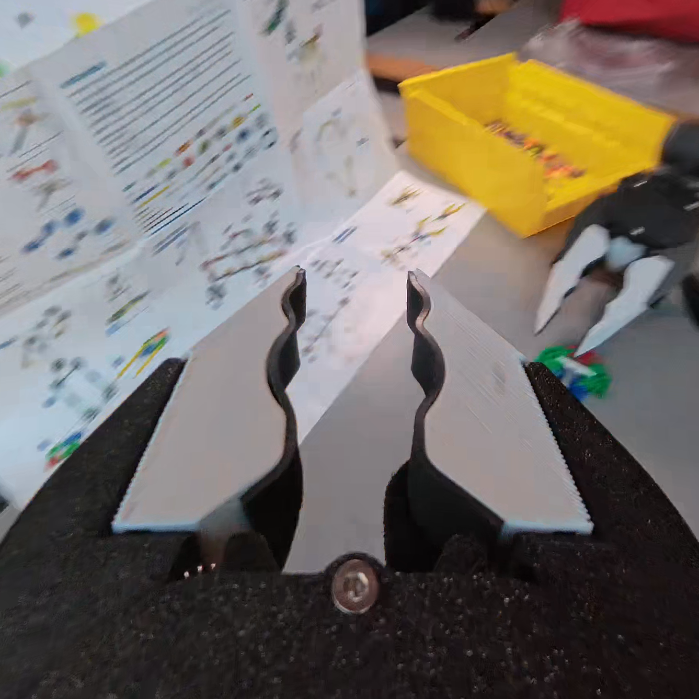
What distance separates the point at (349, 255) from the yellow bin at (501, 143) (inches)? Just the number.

8.6

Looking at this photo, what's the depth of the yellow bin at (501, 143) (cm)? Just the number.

46.5

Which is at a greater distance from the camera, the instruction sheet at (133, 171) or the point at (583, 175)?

point at (583, 175)

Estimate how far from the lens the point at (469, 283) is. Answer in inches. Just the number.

18.6

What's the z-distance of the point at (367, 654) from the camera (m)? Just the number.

0.049

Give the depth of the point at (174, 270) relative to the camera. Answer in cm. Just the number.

41.5

